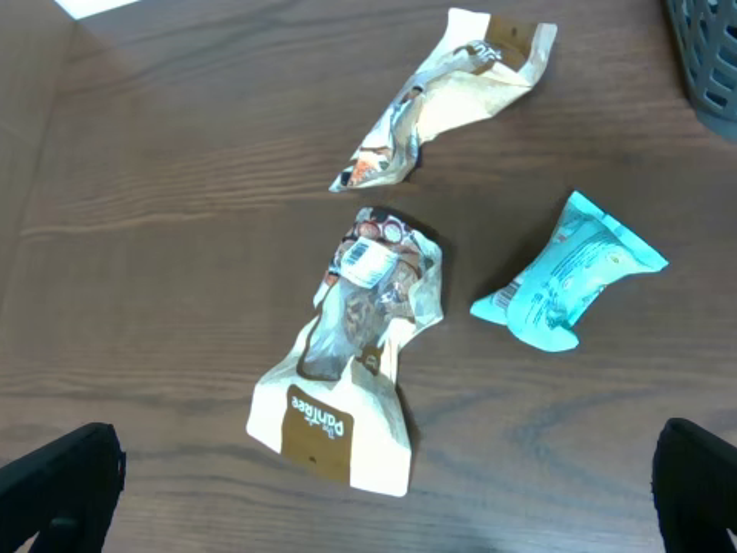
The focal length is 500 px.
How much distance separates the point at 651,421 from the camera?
0.35 m

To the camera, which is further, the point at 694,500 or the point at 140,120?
the point at 140,120

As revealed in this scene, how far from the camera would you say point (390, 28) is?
20.77 inches

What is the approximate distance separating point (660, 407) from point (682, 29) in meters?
0.29

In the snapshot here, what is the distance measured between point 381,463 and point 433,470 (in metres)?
0.04

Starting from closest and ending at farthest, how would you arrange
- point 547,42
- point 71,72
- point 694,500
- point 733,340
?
point 694,500 < point 733,340 < point 547,42 < point 71,72

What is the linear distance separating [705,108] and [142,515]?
58.5cm

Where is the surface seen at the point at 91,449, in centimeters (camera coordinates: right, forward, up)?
(-4.8, 8.4, -3.0)

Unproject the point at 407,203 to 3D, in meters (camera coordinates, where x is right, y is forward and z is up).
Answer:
(0.036, 0.458, 0.067)

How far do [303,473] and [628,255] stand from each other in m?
0.30

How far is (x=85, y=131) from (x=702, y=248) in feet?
2.27

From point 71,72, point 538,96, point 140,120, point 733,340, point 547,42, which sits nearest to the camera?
point 733,340

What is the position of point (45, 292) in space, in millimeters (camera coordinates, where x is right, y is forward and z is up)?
(-380, 573, -19)

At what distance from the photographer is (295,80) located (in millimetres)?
548

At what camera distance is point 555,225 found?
41.0 cm

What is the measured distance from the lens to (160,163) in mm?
576

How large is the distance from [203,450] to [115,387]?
12.7cm

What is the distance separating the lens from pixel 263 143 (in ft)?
1.76

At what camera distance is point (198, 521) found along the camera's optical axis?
0.43 m

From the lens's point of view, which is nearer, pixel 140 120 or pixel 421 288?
pixel 421 288

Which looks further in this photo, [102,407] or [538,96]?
[102,407]

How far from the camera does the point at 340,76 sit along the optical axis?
52.9cm

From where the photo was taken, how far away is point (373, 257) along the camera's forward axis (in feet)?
1.37
